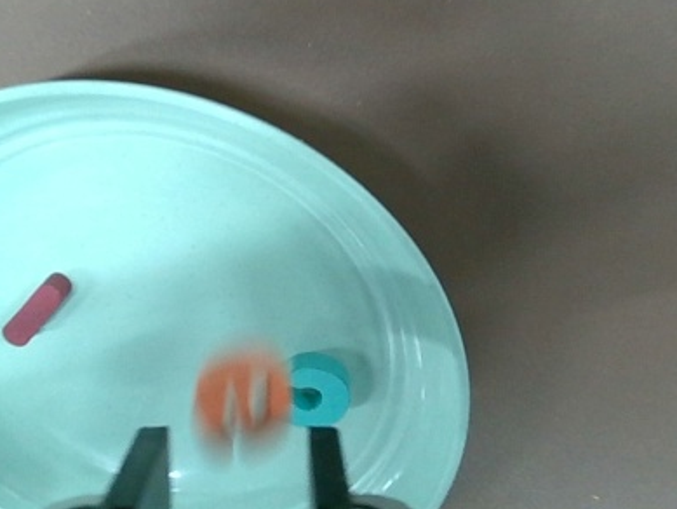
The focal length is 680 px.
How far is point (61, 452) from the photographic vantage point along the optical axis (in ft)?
0.763

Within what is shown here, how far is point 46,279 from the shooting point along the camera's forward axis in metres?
0.201

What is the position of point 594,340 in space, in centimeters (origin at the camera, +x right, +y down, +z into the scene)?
(7.8, 2.6, 21.7)

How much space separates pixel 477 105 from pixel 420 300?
2.15 inches

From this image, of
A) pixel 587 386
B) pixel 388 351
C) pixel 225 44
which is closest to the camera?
pixel 225 44

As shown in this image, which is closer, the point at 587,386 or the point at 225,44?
the point at 225,44

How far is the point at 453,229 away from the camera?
19.9 centimetres

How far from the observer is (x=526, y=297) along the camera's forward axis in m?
0.210

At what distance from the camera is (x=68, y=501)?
0.241m

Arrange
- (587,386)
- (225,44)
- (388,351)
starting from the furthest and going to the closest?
(587,386) > (388,351) > (225,44)

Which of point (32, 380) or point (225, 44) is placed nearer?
point (225, 44)

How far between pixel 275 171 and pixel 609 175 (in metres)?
0.093

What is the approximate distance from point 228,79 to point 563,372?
0.453 ft

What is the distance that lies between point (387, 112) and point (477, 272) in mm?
57

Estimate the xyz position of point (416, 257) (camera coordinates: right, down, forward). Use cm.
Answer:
(1.9, 0.0, 17.4)

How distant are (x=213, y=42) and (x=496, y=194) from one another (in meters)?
0.089

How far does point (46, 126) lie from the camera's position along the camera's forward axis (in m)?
0.169

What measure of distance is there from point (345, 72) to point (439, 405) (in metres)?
0.099

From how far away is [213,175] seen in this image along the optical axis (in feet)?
0.586

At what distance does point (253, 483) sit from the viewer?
23.7cm

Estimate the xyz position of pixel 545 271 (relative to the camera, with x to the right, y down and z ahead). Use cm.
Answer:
(6.1, 0.5, 20.6)

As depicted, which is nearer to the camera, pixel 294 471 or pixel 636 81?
pixel 636 81

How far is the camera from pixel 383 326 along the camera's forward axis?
0.654 feet
